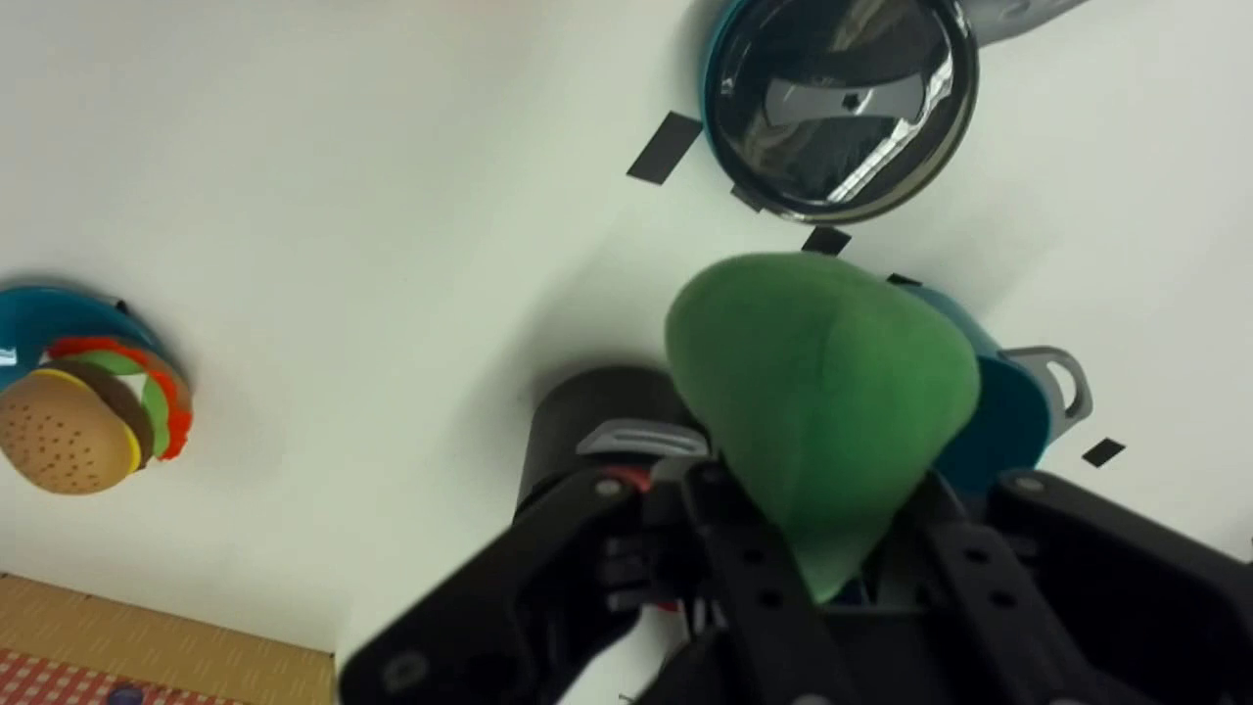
Operator: In this wrist-camera image, is the black pot at (583, 417) farther from the camera than the green pear at (823, 371) or closer to it?
Robot: farther
Operator: Horizontally in the photo, is the path from the blue pot at (1008, 411) to the black pot at (583, 417) to the right or to the left?
Robot: left
Operator: For the black pot at (583, 417), the stationary target, which direction must the green pear at (823, 371) be moved horizontally in the image?
Robot: left
Operator: Does the width of the green pear at (823, 371) exceed 0.036 metres? Reply YES or NO.
Robot: YES.
Operator: Does moving the green pear at (823, 371) to where the blue pot at (1008, 411) is mean moving it farther from the camera or closer to the camera?
Robot: farther
